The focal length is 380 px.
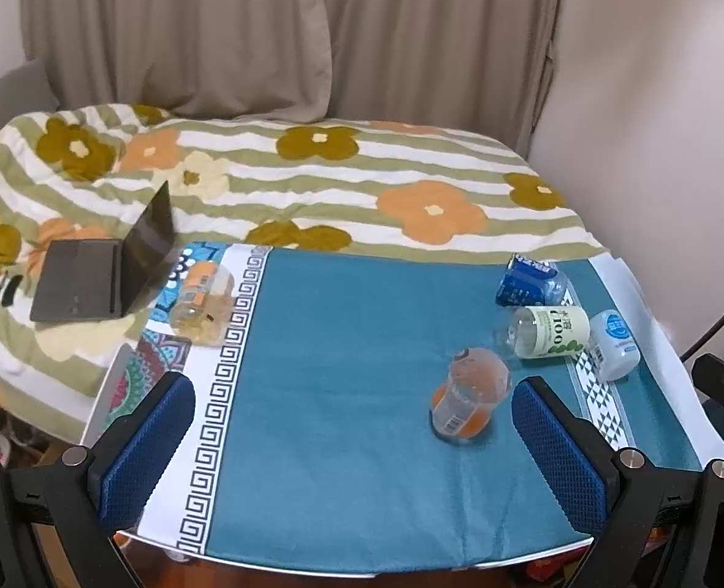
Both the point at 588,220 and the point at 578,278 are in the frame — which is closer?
the point at 578,278

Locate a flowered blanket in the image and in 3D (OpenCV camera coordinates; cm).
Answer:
(297, 182), at (-17.4, -30.2, 98.2)

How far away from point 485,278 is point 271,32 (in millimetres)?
1172

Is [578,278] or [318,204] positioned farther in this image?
[318,204]

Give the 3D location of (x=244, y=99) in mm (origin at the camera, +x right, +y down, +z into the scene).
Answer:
(-457, -750, 1278)

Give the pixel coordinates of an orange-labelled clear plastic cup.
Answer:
(469, 393)

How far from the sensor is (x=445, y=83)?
1.34m

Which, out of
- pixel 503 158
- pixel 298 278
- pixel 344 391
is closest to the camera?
pixel 344 391

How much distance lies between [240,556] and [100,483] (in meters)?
0.27

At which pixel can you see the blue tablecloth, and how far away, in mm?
(346, 384), 388 mm

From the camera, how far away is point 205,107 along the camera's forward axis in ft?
4.29

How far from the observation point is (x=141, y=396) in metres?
0.34

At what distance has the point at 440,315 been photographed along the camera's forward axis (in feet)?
1.53

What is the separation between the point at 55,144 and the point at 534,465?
4.486ft

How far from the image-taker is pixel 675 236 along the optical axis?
0.75m

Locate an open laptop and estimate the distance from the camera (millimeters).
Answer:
(113, 274), 707 millimeters

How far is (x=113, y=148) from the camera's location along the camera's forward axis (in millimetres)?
1027

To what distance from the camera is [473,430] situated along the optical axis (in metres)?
0.33

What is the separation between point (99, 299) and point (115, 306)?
4.4 cm

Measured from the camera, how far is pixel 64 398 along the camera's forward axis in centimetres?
55.1

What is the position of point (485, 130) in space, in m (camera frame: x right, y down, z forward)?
(0.555, -0.717, 1.504)
